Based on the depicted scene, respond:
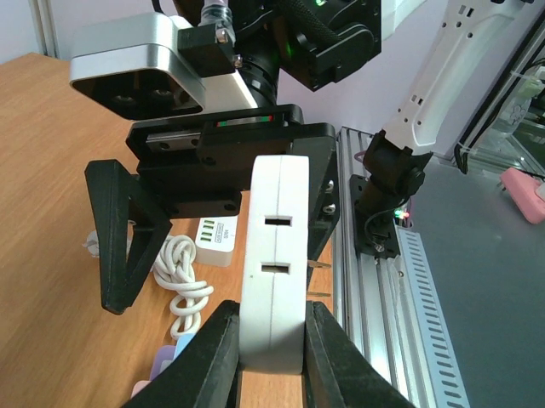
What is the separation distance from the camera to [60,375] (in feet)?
0.97

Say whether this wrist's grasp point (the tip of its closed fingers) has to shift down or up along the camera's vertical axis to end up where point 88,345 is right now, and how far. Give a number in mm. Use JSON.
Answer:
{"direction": "down", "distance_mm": 106}

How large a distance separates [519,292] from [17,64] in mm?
1028

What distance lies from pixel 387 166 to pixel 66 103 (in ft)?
1.93

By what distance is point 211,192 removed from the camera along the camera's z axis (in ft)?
0.69

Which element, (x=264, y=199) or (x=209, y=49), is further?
(x=209, y=49)

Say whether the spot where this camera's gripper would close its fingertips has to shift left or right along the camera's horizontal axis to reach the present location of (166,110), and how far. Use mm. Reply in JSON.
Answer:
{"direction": "left", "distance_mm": 47}

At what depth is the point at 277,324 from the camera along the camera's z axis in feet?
0.27

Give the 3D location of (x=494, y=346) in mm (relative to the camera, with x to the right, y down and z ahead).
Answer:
(290, 187, 426)

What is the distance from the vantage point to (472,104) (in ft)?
2.42

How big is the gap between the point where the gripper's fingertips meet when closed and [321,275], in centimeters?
37.1

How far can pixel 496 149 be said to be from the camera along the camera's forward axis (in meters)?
0.82

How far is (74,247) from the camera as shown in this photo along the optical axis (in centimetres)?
39.6

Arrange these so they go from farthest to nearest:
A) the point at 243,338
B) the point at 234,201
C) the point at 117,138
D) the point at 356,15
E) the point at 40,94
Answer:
the point at 40,94 > the point at 117,138 > the point at 356,15 > the point at 234,201 > the point at 243,338

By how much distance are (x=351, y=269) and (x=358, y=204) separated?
0.13 meters

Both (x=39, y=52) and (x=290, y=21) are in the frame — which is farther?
(x=39, y=52)

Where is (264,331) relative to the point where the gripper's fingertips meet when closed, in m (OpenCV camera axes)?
(-0.002, -0.002, -0.015)

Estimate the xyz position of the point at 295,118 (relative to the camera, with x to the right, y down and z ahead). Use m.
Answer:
(0.013, -0.042, 0.168)

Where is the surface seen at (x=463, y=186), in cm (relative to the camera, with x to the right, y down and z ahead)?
(42.8, -3.3, 73.0)

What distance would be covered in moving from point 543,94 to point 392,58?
1.203 feet

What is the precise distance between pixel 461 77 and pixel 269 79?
28.8 cm

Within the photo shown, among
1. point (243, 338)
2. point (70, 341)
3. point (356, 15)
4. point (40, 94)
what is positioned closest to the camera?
point (243, 338)

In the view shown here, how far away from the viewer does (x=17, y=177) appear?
0.46 metres

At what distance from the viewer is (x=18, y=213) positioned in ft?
1.36

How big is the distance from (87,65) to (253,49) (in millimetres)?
128

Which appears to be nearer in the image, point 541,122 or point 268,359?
point 268,359

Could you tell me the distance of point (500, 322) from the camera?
45.7 cm
